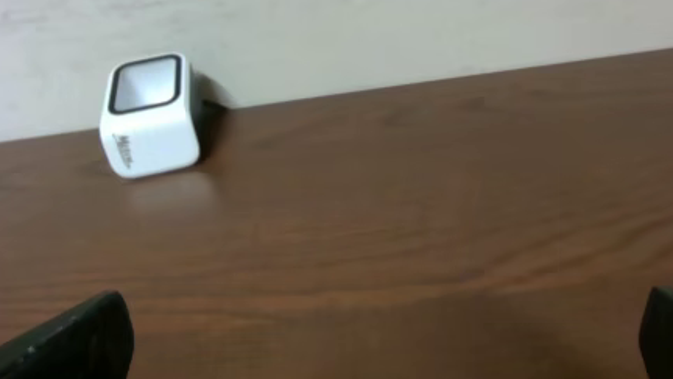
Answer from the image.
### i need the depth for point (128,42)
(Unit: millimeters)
Point (128,42) sits about 577 mm away.

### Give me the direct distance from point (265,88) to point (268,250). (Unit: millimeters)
Around 272 mm, point to point.

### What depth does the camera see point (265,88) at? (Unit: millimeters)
It's 597 mm away.

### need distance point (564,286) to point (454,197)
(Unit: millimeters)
About 116 mm.

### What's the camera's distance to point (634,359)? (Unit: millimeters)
Its depth is about 250 mm.

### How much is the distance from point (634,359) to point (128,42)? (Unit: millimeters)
About 564 mm, straight-line.

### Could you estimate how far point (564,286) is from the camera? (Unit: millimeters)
It's about 297 mm away.

